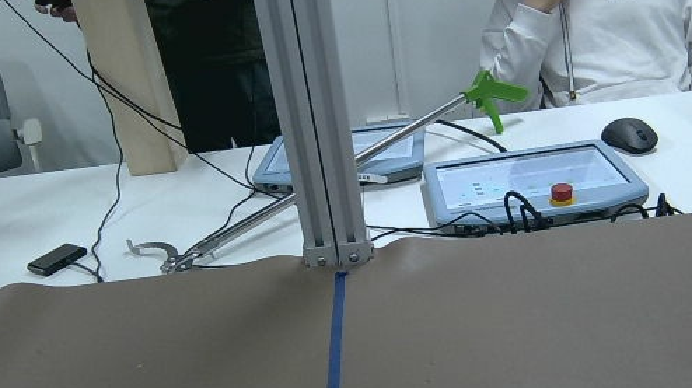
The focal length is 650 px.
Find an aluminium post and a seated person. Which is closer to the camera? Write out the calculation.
Aluminium post: pixel (314, 95), depth ≈ 56.8 cm
Seated person: pixel (610, 11), depth ≈ 150.3 cm
Comparison: 56.8 < 150.3
Answer: aluminium post
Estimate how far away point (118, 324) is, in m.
0.618
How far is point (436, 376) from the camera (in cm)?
50.1
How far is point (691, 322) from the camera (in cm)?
52.1
